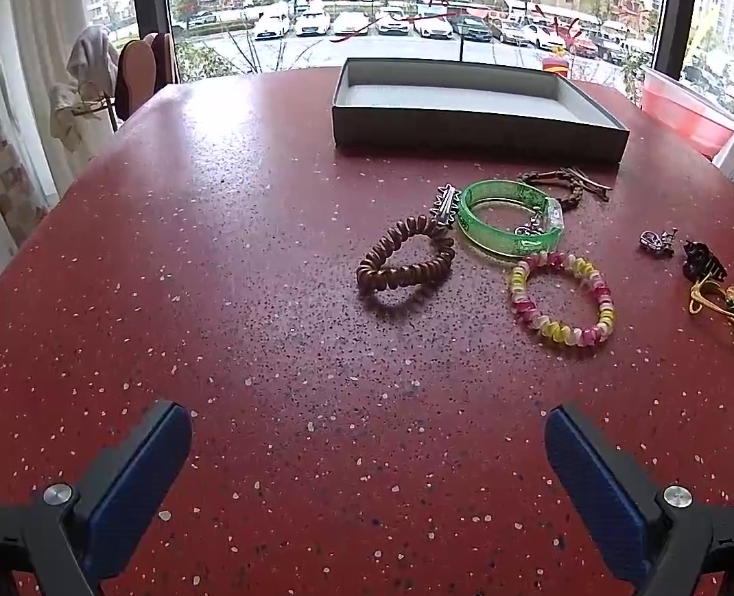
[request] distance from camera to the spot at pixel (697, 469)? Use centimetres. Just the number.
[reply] 14.3
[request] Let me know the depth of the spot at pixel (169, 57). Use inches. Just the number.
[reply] 36.5
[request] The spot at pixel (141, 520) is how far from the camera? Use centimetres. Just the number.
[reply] 7.6
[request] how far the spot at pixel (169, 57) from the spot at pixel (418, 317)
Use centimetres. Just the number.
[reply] 112.2
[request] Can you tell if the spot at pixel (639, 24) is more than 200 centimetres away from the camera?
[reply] No.
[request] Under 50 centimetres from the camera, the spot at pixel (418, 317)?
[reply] Yes.
